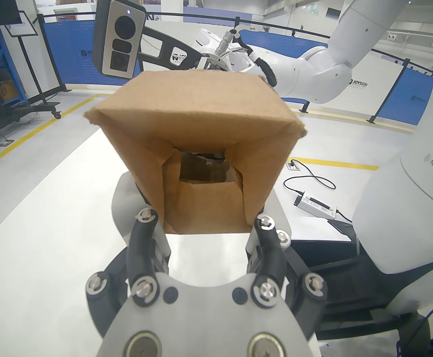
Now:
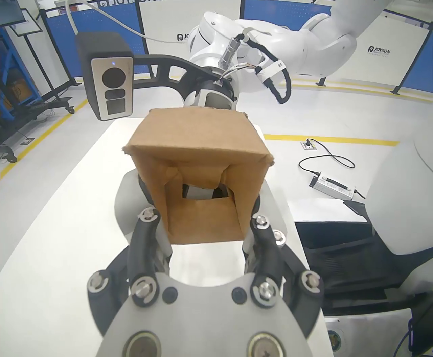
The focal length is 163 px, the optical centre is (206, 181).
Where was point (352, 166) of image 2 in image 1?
[333, 187]
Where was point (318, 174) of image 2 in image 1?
[301, 194]
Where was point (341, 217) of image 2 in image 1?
[326, 236]
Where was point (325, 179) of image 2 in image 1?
[308, 198]
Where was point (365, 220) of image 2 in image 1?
[349, 239]
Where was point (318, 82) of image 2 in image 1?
[301, 109]
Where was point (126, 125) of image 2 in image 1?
hidden
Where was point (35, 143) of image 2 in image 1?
[15, 145]
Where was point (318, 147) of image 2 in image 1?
[302, 168]
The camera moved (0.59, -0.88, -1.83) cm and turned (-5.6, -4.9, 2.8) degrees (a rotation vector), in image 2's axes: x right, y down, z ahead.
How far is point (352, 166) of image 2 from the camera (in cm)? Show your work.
Same point in image 1: (333, 187)
Lens distortion: too large to triangulate
Depth ≈ 134.7 cm
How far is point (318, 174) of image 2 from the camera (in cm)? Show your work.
Same point in image 1: (301, 194)
Lens distortion: small
Corrected for the turn = (301, 194) rotated by (5.6, 4.9, -2.8) degrees = (321, 173)
Parallax in x = 321 - 318 = 3 px, too small to triangulate
Depth ≈ 121.6 cm
